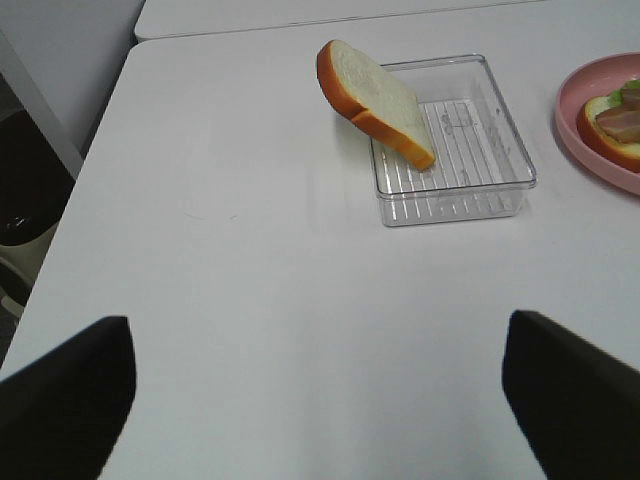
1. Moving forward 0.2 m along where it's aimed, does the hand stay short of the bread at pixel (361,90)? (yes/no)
Yes.
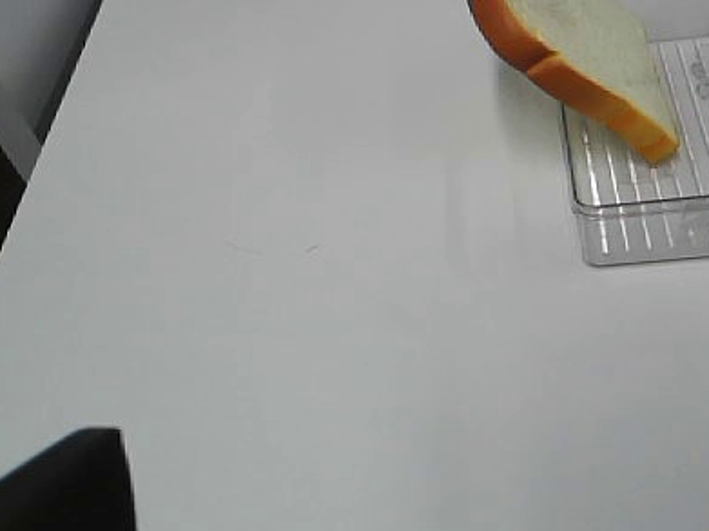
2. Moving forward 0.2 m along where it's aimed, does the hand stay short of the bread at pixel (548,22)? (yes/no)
Yes.
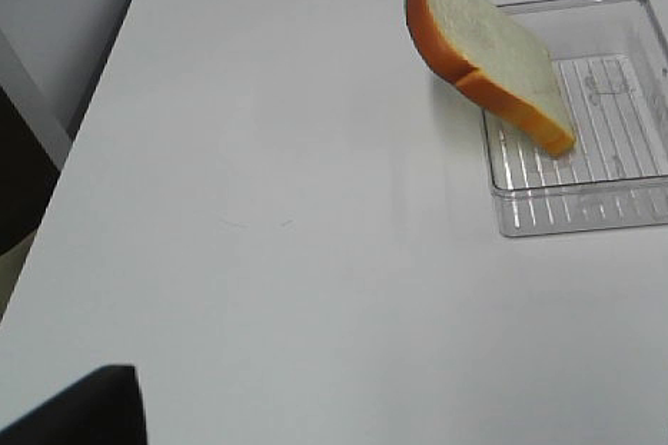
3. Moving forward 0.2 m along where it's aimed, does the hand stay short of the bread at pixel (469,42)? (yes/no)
Yes.
